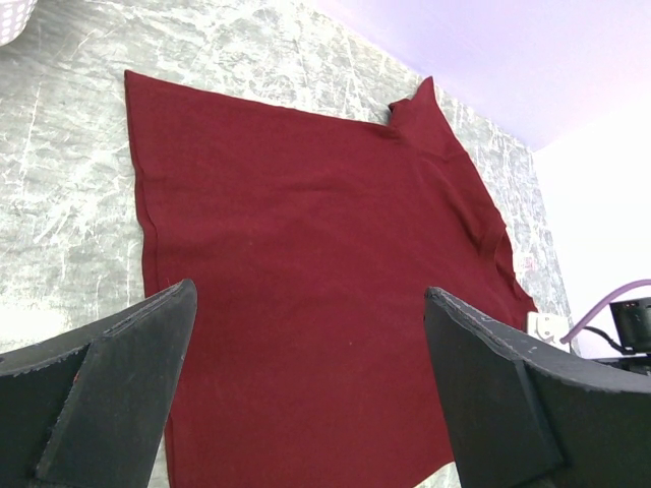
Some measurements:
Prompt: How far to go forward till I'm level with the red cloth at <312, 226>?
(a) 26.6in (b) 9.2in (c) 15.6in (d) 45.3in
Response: (b)

